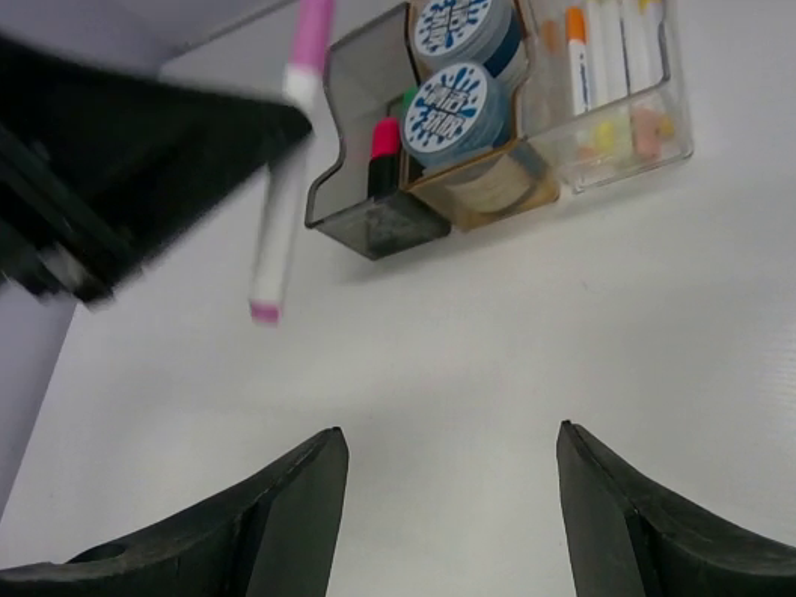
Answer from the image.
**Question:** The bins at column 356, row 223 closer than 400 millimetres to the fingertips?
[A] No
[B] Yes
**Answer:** [B] Yes

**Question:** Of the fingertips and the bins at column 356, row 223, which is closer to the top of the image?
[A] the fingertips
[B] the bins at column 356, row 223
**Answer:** [B] the bins at column 356, row 223

